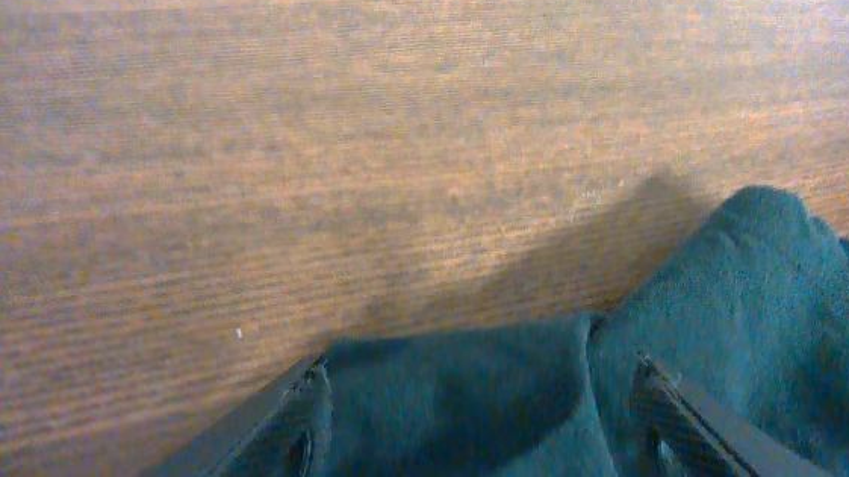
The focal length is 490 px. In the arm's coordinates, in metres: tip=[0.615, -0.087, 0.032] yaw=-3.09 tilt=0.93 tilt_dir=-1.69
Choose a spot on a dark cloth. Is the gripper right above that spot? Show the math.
Dark cloth: pixel (787, 311)
Going straight down, the gripper lands at: (452, 392)
Gap right in the image ≈ 0.094 m
Gap up in the image ≈ 0.023 m
Image right, in the arm's axes = (cos(yaw), sin(yaw)) = (cos(-3.09), sin(-3.09)) = (-0.999, -0.052)
Image up, in the arm's axes = (-sin(yaw), cos(yaw)) = (0.052, -0.999)
Move = gap right × image right + gap up × image up = 0.094 × (-0.999, -0.052) + 0.023 × (0.052, -0.999) = (-0.093, -0.028) m
New position = tip + move = (0.615, -0.087) + (-0.093, -0.028) = (0.522, -0.115) m
Length of the move = √((-0.093)² + (-0.028)²) = 0.097 m
Lined up (within 0.02 m)? 0.097 ≥ 0.02, so no
